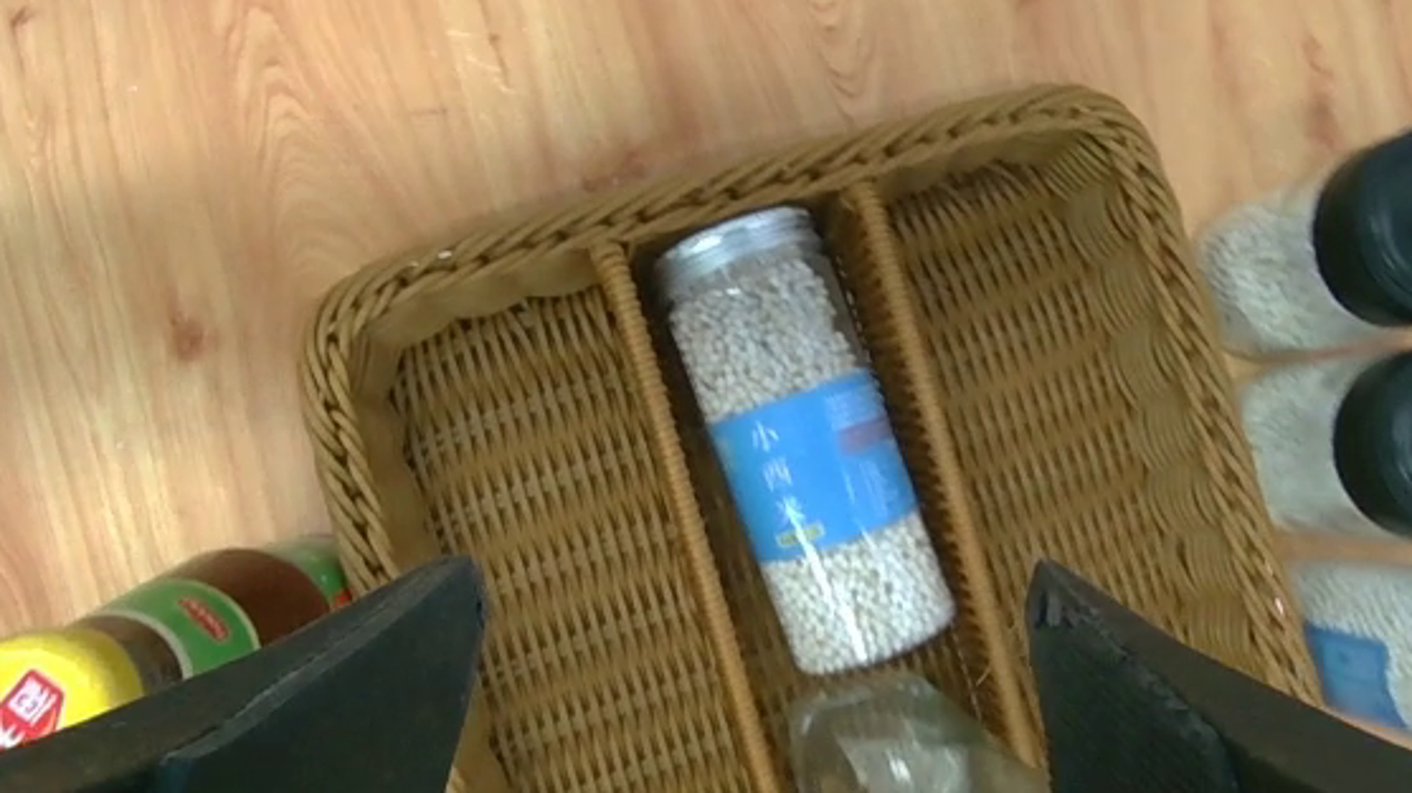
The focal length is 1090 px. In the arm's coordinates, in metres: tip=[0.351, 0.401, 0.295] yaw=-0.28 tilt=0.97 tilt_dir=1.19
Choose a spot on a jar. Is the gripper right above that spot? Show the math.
Jar: pixel (807, 444)
Spot straight below the gripper: (668, 552)
Offset right in the image ~ 0.041 m
Offset up in the image ~ 0.036 m
Image right, in the arm's axes = (cos(yaw), sin(yaw)) = (cos(-0.28), sin(-0.28)) = (0.961, -0.276)
Image up, in the arm's axes = (-sin(yaw), cos(yaw)) = (0.276, 0.961)
Move = offset right * image right + offset up * image up = 0.041 * (0.961, -0.276) + 0.036 * (0.276, 0.961) = (0.049, 0.023) m
New position = tip + move = (0.351, 0.401) + (0.049, 0.023) = (0.400, 0.424) m
Length of the move = sqrt(0.049**2 + 0.023**2) = 0.054 m
Lined up (within 0.02 m)? 0.054 >= 0.02, so no
